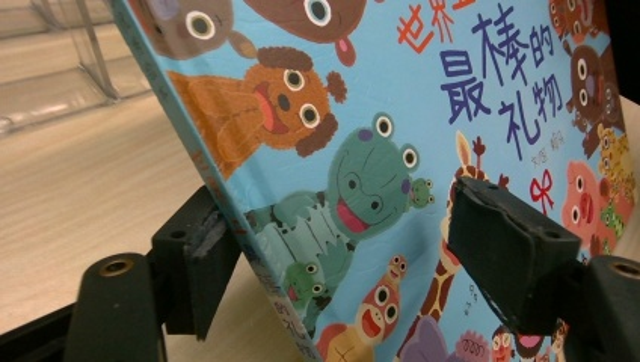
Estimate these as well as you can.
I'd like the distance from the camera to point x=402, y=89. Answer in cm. 10.7 cm
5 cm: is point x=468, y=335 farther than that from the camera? yes
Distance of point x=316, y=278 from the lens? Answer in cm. 8.5 cm
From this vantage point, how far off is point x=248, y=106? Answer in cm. 7.8 cm
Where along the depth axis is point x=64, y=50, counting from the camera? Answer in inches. 9.9 in
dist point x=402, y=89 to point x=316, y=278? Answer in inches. 2.6 in
